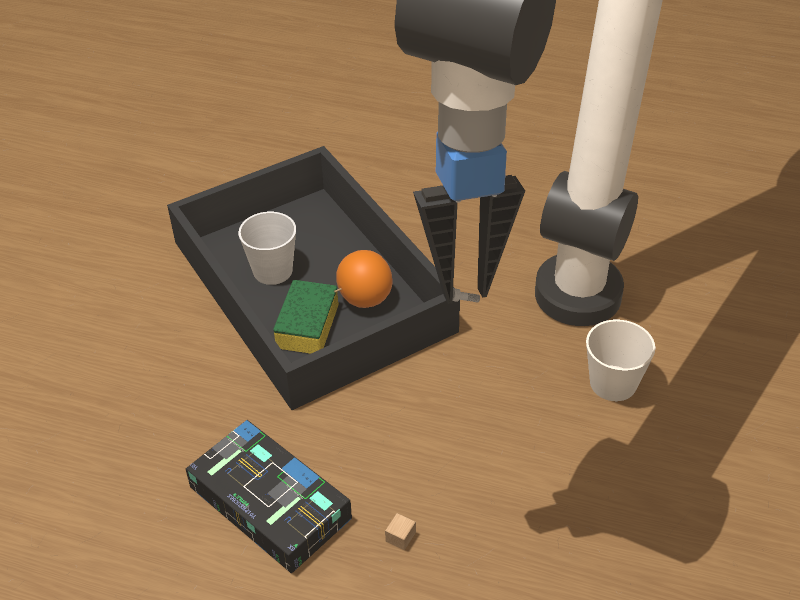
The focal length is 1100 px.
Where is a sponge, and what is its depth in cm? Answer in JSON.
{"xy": [306, 316], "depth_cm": 149.3}
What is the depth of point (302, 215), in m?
1.697
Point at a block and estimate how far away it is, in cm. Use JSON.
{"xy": [400, 531], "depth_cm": 127.5}
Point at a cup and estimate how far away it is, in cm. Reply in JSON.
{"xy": [618, 352], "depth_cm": 145.9}
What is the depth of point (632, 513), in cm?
131.5
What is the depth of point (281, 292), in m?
1.581
